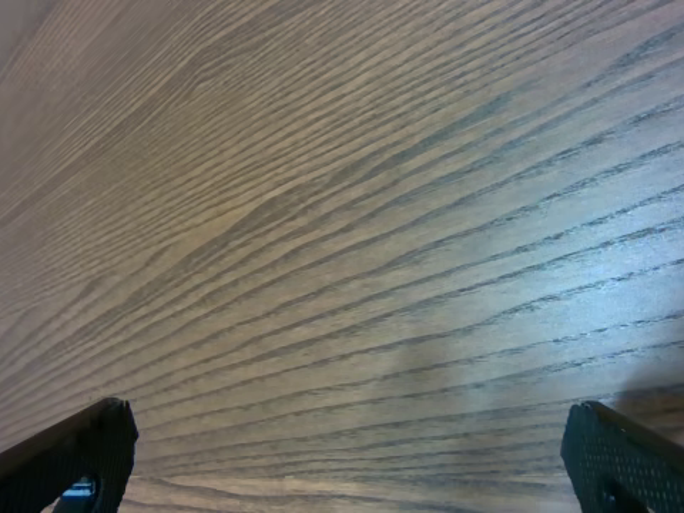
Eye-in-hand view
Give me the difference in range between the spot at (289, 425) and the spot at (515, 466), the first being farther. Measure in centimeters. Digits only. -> 5
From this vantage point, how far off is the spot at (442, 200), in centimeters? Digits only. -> 16
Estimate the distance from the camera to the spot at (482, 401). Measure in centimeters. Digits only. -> 15
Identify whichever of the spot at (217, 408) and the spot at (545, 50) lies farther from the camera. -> spot at (217, 408)
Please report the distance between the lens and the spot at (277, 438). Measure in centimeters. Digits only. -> 20
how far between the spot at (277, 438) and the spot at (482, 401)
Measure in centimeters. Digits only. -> 9
